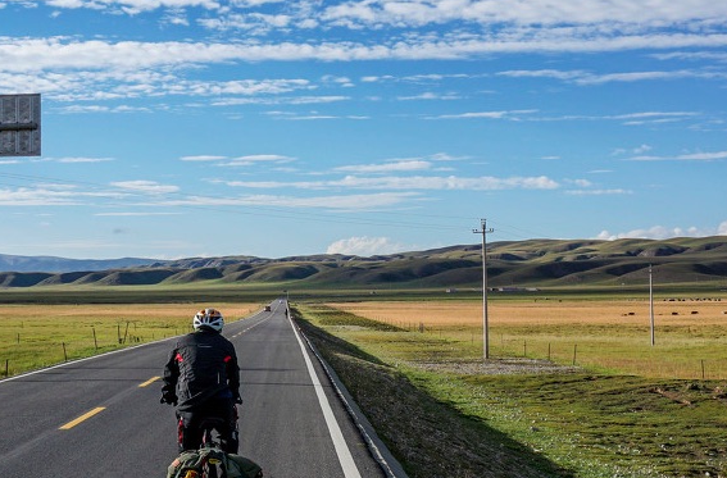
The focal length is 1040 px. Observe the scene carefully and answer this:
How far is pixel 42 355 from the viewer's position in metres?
48.6

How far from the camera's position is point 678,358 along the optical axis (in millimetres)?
56013

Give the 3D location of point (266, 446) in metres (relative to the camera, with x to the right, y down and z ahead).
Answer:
(-1.39, 2.95, 15.12)

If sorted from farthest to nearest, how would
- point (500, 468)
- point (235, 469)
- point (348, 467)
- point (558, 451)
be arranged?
1. point (558, 451)
2. point (500, 468)
3. point (348, 467)
4. point (235, 469)

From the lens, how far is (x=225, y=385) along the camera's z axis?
9332 millimetres

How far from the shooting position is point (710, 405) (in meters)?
33.7

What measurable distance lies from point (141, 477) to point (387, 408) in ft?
40.8

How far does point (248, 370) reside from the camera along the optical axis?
100 ft

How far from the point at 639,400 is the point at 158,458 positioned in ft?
80.9

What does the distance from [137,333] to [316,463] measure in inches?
2389

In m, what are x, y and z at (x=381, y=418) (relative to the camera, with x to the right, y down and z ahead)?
(0.35, 3.60, 21.37)

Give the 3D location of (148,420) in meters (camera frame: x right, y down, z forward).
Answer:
(-3.58, 3.01, 17.53)

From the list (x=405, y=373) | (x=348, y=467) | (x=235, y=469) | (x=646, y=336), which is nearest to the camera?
(x=235, y=469)

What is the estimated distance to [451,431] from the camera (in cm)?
2384

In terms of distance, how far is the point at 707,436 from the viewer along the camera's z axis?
92.1ft

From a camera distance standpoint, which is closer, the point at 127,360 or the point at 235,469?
the point at 235,469

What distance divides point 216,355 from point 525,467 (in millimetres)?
13203

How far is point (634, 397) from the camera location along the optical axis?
35.8 meters

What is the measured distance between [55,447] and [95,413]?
168 inches

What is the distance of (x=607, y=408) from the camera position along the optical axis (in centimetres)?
3395

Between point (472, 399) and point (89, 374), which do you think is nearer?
point (89, 374)

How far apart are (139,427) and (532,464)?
9.41 m

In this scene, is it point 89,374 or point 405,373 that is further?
point 405,373
